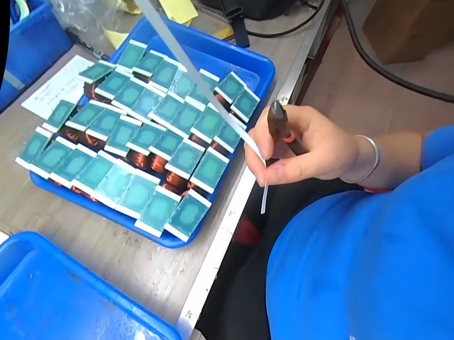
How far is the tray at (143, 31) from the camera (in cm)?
32.3
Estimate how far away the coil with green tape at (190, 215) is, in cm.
25.0
